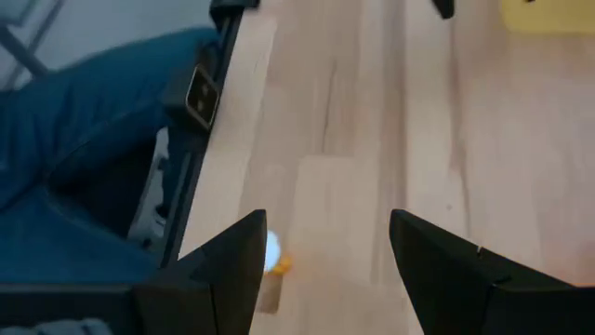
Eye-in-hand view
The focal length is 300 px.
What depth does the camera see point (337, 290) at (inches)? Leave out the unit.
9.0
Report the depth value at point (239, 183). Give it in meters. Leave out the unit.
0.273
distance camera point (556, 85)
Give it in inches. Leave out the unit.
10.4
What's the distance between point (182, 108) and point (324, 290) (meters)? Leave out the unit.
0.187
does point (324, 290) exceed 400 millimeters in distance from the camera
No
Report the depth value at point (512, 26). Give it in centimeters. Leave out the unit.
28.8
